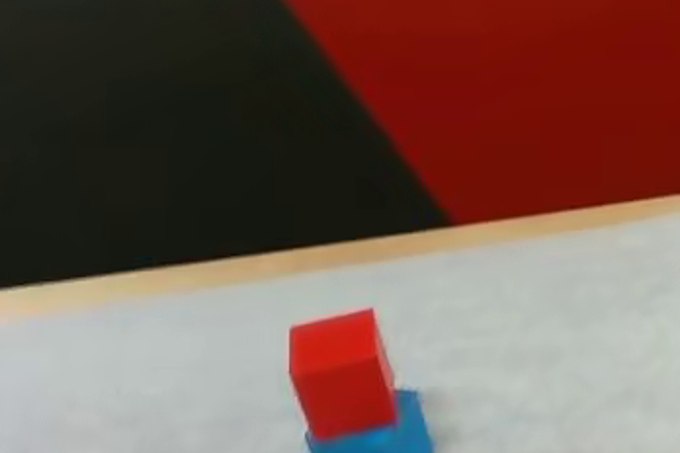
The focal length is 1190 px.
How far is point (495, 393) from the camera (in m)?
0.595
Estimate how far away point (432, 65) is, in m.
0.984
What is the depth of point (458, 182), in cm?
104.7
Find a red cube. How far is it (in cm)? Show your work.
Position in the image: (339, 366)
Endpoints: (329, 320), (354, 432)
Span in pixels = √((354 - 329)² + (432 - 320)²) = 115 px
True span ≈ 5.1 cm
Depth = focal length · true span / span in pixels = 1190 · 5.1 / 115 = 52.8 cm
